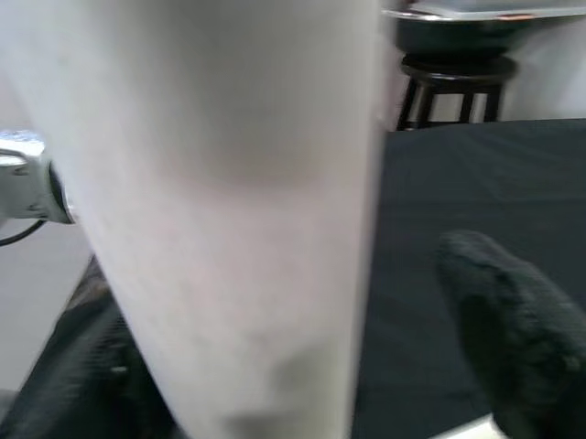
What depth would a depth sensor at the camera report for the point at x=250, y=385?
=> 5.8 cm.
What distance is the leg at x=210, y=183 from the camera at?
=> Estimated at 4.6 cm.
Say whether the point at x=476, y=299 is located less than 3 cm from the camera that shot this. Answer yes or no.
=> no
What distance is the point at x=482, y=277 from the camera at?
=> I'd say 7.4 cm.
